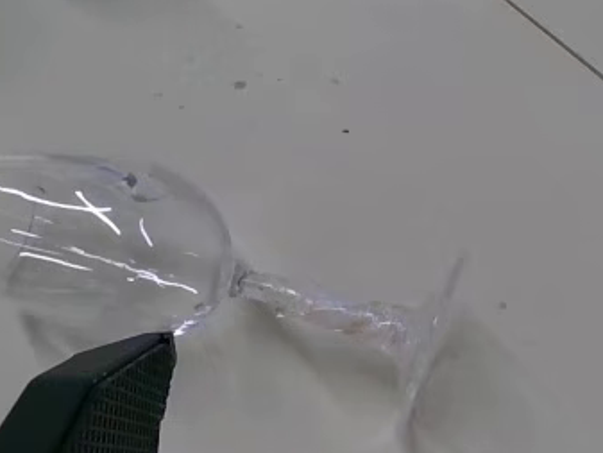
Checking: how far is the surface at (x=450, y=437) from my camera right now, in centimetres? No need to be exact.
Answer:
Roughly 24 centimetres.
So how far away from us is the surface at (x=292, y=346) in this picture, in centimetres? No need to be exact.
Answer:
Depth: 27 centimetres.
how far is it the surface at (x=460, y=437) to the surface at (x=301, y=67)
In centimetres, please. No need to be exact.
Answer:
21 centimetres
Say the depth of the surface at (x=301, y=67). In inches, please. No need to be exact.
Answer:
15 inches from the camera.
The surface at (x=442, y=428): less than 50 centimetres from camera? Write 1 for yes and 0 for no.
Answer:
1
